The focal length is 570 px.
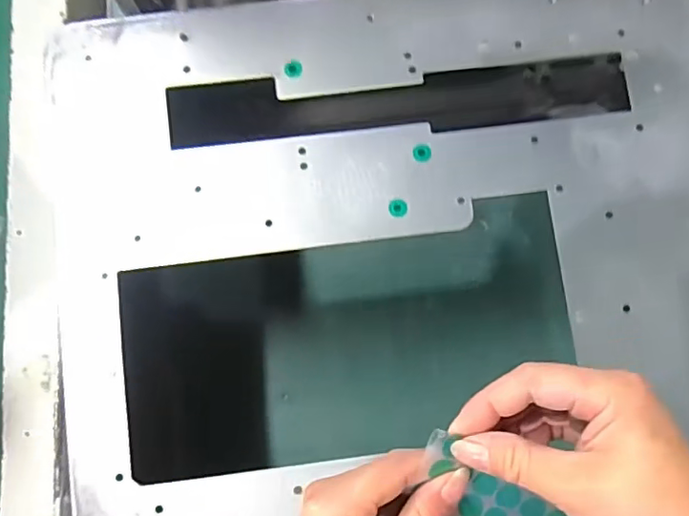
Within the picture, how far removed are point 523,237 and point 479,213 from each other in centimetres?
4.3

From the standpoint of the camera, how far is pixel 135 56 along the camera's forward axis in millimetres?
399

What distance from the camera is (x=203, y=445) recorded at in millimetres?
442

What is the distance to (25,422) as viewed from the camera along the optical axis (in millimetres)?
464

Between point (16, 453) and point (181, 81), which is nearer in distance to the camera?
point (181, 81)

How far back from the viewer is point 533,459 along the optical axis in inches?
8.48

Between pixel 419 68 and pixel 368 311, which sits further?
pixel 368 311

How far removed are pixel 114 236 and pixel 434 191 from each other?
0.197 meters

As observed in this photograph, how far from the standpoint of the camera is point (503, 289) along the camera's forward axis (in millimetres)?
480

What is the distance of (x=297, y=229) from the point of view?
36.6 cm

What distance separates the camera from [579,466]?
0.205 m

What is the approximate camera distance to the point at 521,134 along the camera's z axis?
0.374 m

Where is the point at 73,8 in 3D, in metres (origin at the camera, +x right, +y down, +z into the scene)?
(-0.233, -0.212, 0.562)

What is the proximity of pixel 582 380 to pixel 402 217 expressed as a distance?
17.2 cm

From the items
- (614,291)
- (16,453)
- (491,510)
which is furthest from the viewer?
(16,453)

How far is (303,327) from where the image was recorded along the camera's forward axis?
47.7 cm

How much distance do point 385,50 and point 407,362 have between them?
0.239 m

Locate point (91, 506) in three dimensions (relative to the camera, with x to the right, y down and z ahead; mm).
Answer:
(-144, 143, 323)

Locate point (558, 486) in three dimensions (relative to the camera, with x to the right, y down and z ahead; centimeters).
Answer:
(8.4, 8.9, 20.7)

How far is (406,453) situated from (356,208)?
0.175 meters

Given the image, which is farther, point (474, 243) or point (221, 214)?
point (474, 243)

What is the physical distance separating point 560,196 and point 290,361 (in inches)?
9.68

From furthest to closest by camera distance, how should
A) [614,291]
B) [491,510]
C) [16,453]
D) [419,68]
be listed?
1. [16,453]
2. [419,68]
3. [614,291]
4. [491,510]
